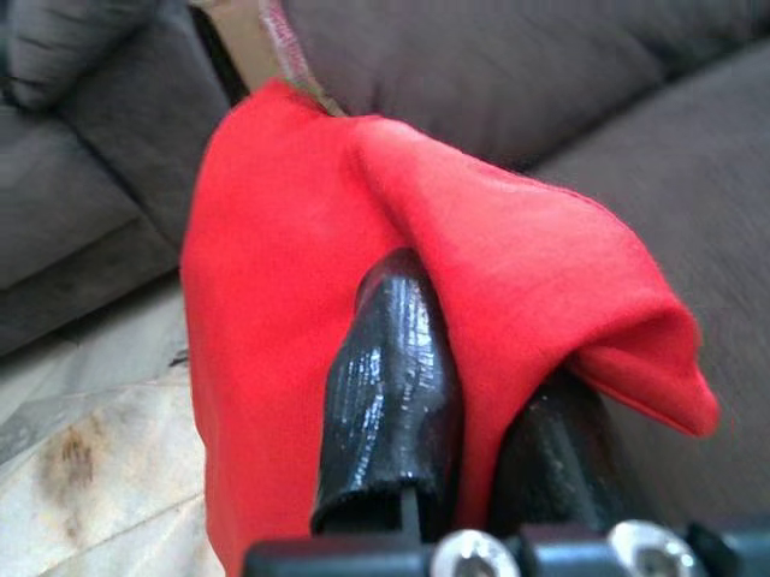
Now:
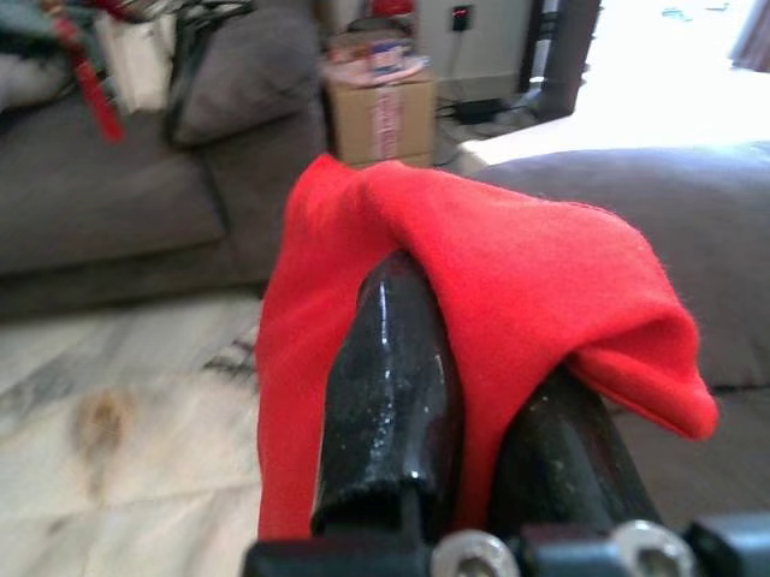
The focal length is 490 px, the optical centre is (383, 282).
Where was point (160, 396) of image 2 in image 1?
[128, 410]
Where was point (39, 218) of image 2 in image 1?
out of view
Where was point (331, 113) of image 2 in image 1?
[215, 39]
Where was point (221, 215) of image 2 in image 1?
[123, 185]
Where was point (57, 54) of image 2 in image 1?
out of view
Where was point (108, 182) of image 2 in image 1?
out of view
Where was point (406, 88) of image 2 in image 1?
out of view
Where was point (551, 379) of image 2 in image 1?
on the gripper
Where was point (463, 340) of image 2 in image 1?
on the gripper
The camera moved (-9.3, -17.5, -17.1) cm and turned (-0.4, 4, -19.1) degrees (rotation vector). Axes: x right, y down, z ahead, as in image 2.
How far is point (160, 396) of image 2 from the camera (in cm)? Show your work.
In image 1: (128, 410)
Lens distortion: small
Without the rotation = (128, 410) rotated by (0.4, -4, 19.1) degrees = (55, 312)
Disparity in x = 55 - 160 = -105 px
Pixels from centre = 55 - 383 = -328 px
Depth = (focal length × move right - pixels from centre × move ahead) / disparity = (490 × (-9.3) - (-328) × (-17.1)) / (-105) = (-4557 - 5608.8) / (-105) = -10165.8 / (-105) = 96.8 cm
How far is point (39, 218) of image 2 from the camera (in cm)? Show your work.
In image 1: out of view, so can't triangulate
Depth by eye ≈ 86.1 cm
